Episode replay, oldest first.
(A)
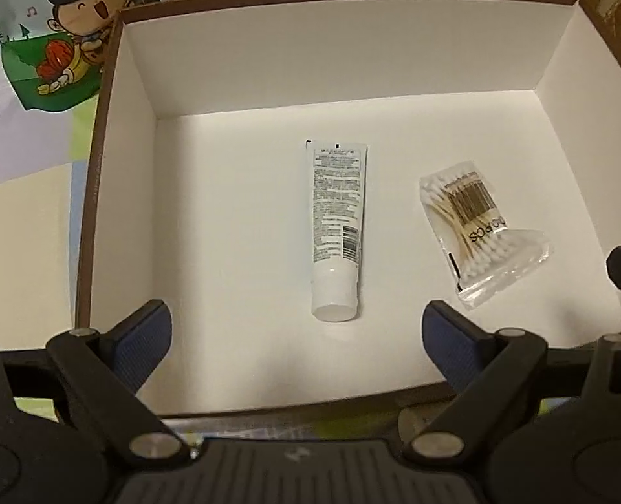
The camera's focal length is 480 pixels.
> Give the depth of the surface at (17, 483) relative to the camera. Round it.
2 inches
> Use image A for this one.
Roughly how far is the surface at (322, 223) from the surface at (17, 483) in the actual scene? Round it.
11 inches
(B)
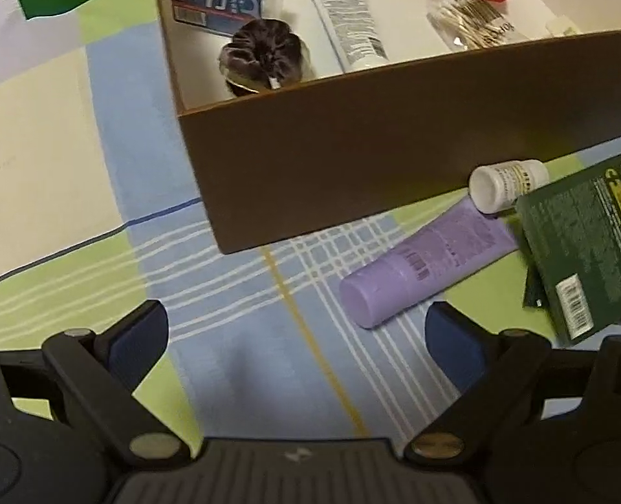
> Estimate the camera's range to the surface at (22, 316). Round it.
9 inches
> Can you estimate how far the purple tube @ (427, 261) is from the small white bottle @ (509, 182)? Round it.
3 inches
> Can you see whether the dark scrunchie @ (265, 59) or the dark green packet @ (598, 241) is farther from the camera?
The dark scrunchie
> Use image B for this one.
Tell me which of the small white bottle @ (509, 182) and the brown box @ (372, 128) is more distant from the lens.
The small white bottle
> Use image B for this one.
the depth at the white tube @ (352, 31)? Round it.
12 inches
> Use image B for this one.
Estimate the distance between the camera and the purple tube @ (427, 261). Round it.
9 inches
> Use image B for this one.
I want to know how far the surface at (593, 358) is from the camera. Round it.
3 inches
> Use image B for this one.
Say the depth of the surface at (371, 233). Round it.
11 inches
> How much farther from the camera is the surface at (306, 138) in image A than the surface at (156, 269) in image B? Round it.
4 inches
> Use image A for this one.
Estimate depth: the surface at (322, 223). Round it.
12 inches
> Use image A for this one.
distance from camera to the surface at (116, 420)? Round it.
3 inches
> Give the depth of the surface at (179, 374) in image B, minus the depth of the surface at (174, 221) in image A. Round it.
-4 inches
